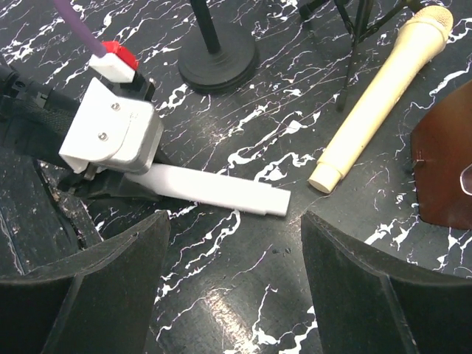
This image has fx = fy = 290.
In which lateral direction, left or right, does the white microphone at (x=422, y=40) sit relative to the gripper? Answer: Right, judging by the image.
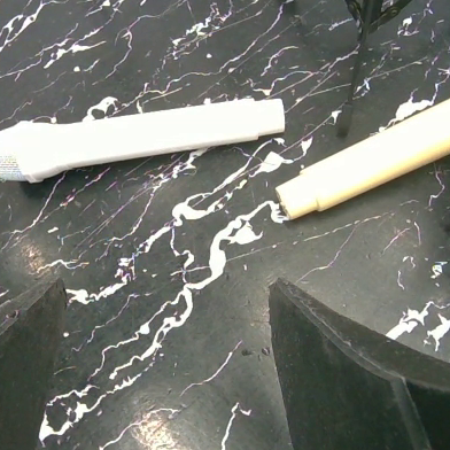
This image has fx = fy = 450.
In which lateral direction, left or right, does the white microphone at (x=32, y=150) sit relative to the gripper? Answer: Left, judging by the image.
